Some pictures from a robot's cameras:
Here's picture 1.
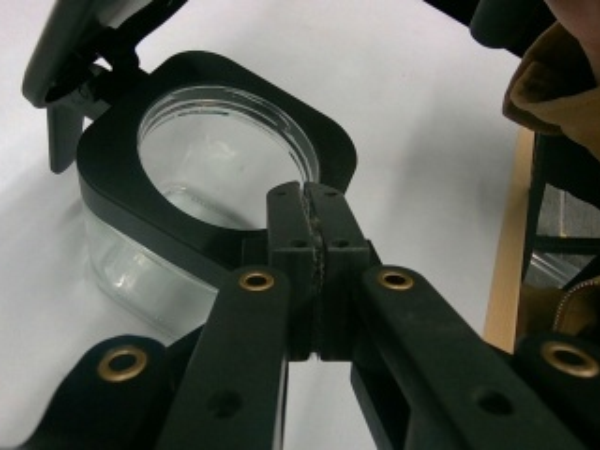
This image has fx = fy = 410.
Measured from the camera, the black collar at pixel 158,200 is 10.7 cm away.
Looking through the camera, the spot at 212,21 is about 29.0 cm away.
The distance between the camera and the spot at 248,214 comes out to 21.4 cm.
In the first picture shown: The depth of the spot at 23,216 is 17.0 cm.
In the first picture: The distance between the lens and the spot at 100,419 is 4.8 cm.
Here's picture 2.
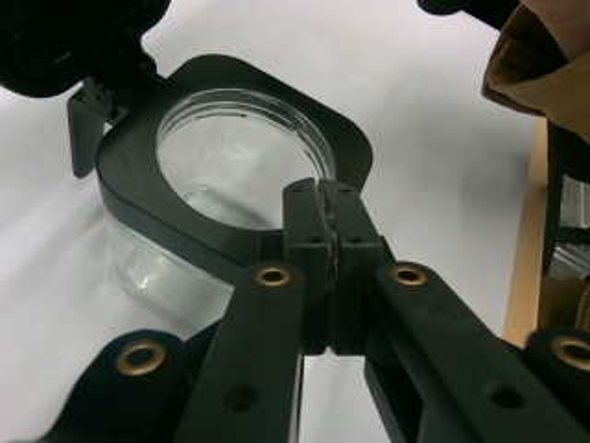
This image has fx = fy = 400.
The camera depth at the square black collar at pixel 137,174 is 10.9 cm.
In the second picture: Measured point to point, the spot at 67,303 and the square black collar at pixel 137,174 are 8.7 cm apart.
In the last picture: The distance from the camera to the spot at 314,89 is 28.3 cm.
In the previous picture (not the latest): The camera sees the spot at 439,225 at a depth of 26.4 cm.
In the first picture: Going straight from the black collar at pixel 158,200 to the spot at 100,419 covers 6.8 cm.
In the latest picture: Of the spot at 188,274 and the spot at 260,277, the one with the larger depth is the spot at 188,274.
